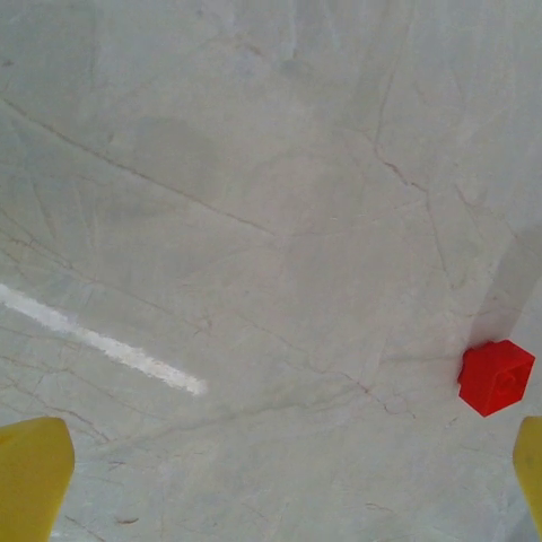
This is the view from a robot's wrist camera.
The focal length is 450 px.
- With image x growing to the right, if the target is the white scuff at <121, 352> and the gripper is at the red lego at <492, 378>, is the error (target x minus gripper x) positive or negative?
- Negative.
- To slide the white scuff at <121, 352> until it touches the red lego at <492, 378>, which way, left or right, must the white scuff at <121, 352> be pushed as seen in the image?
- Right.
